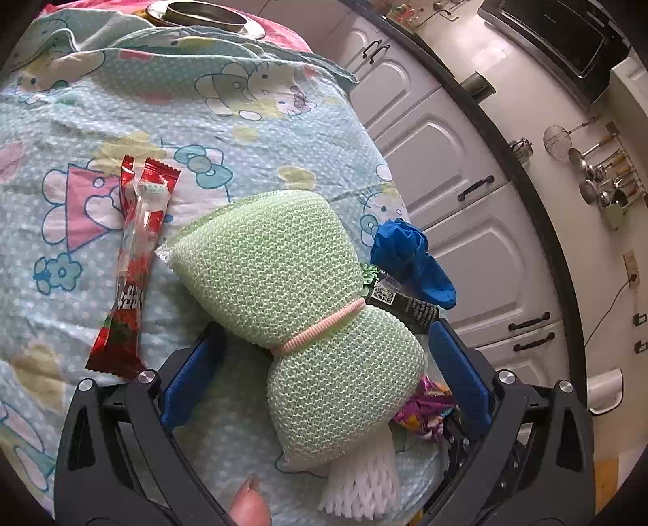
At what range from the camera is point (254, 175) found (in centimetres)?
15.9

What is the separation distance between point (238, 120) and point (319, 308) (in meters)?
0.164

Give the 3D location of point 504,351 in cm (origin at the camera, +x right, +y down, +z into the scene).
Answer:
(49.9, 26.0, 52.1)

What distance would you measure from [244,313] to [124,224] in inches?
2.81

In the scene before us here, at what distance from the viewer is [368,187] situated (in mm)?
238

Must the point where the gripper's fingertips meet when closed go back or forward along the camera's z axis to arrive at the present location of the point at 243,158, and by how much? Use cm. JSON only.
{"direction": "forward", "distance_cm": 2.7}

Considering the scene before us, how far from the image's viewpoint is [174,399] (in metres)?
0.063

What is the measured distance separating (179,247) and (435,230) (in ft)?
2.395

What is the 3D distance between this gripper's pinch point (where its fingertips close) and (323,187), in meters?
0.113

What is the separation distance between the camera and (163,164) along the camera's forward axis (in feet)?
0.366

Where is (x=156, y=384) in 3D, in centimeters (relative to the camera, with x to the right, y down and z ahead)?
(-5.8, 4.4, 6.4)

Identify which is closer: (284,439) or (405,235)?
(284,439)

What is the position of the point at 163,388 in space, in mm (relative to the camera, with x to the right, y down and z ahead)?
(-55, 45, 64)

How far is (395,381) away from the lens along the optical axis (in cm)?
9.6

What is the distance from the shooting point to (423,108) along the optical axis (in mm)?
681

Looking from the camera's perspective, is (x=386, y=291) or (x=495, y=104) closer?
(x=386, y=291)

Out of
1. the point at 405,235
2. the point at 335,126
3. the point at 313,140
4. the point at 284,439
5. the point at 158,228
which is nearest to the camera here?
the point at 284,439

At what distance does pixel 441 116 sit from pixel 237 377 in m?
0.844

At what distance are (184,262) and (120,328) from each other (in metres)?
0.040

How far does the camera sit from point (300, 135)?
20.8 cm

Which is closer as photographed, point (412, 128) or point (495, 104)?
point (412, 128)

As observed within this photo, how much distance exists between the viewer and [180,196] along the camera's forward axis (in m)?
0.120

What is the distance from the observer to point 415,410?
143mm

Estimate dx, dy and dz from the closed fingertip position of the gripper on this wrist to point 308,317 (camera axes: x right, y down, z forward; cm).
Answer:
(-0.5, -1.2, -3.9)

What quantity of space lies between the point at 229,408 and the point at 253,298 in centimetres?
6.0

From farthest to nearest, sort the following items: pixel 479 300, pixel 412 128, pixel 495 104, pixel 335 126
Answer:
pixel 495 104 → pixel 412 128 → pixel 479 300 → pixel 335 126

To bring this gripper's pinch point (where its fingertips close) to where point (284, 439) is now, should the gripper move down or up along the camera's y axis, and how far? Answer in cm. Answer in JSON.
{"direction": "down", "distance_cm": 3.7}
